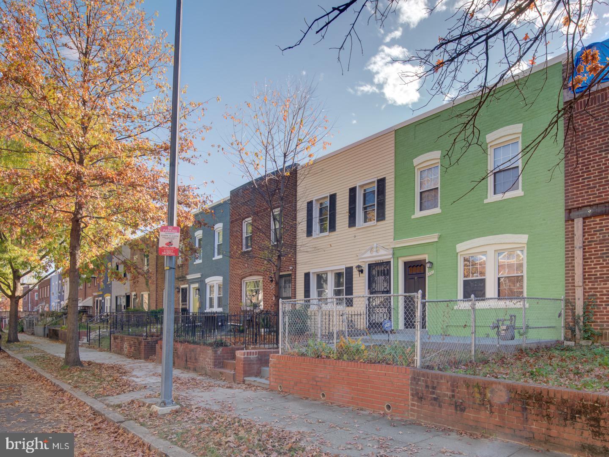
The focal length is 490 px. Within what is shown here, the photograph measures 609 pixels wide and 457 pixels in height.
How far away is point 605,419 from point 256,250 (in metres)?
16.0

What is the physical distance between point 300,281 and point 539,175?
9.94 metres

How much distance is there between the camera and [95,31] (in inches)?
551

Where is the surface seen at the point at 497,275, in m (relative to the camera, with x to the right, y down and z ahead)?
(4.83, 1.18, 12.38)

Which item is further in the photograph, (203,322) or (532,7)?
(203,322)

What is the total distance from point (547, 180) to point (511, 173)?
109 cm

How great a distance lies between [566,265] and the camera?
10.8m

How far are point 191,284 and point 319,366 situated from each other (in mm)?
19646

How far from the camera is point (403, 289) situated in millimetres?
15000

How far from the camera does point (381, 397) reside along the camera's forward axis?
26.2 ft

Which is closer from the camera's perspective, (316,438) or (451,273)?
(316,438)

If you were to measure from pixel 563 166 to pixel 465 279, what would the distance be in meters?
3.69

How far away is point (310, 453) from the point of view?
233 inches

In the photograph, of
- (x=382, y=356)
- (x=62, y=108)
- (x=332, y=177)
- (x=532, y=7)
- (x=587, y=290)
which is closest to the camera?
(x=532, y=7)

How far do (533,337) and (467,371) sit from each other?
3779 mm

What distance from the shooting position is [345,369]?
8719 millimetres

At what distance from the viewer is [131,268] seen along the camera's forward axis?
1608 centimetres

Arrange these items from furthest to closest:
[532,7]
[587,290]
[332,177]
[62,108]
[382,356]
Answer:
[332,177] > [62,108] > [587,290] > [382,356] > [532,7]

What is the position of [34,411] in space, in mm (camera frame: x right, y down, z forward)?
(-4987, 3365, 9125)

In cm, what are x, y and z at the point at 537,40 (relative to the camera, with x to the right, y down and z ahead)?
(236, -191, 502)

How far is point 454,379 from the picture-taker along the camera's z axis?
6914 millimetres

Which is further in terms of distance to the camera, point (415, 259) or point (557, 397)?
point (415, 259)

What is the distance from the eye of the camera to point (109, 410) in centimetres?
867
